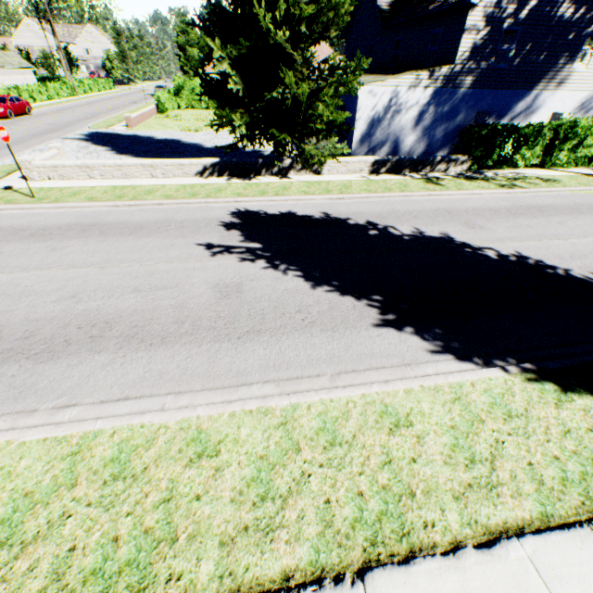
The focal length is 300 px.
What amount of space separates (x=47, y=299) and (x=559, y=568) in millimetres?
9071

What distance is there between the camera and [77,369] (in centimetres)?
494

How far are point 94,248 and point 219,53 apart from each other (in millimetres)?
7818

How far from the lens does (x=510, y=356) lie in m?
5.42

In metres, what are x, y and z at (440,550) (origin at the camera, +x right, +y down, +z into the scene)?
(1.50, 2.65, 3.09)

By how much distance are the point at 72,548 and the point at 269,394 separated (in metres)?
2.68

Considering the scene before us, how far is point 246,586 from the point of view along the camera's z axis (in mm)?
2834

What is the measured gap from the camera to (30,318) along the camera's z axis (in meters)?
5.88

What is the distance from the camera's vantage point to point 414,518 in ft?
10.8

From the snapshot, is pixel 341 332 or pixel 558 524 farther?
pixel 341 332

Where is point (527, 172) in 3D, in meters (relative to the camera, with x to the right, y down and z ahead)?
(12.13, -6.49, 15.55)

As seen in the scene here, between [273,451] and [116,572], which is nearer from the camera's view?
[116,572]

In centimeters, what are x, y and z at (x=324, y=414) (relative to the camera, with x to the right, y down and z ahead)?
(41, 170, 427)

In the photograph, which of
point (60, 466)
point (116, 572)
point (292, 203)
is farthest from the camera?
point (292, 203)

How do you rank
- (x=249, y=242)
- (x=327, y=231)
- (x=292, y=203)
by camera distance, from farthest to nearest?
(x=292, y=203), (x=327, y=231), (x=249, y=242)

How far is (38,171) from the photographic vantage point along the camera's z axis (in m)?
12.2

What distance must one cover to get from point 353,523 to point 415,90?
63.5ft

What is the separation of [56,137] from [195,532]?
87.0 ft

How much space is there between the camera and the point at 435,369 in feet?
16.9

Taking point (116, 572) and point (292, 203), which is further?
point (292, 203)

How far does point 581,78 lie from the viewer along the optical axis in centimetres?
1686

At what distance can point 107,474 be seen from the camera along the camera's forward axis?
357 cm

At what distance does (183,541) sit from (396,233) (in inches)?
353
